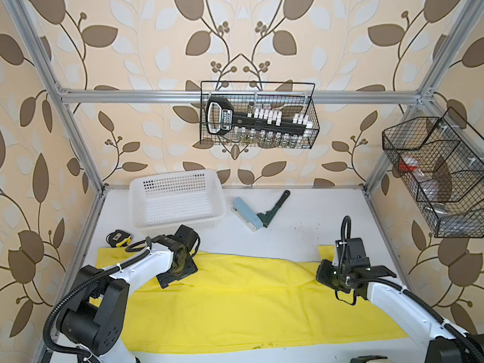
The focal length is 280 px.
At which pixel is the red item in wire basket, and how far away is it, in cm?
(411, 164), 82.4 cm
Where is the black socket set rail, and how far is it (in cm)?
(221, 117), 86.6 cm
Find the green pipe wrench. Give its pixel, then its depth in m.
(267, 217), 1.109 m
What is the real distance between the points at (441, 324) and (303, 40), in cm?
78.3
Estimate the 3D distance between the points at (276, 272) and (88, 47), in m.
0.908
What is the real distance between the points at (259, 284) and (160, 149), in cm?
63.5
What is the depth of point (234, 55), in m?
0.852
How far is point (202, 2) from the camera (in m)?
0.754
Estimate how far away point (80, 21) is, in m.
0.788
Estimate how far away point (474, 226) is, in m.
0.657
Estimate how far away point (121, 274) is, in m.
0.510
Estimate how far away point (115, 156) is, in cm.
114.4
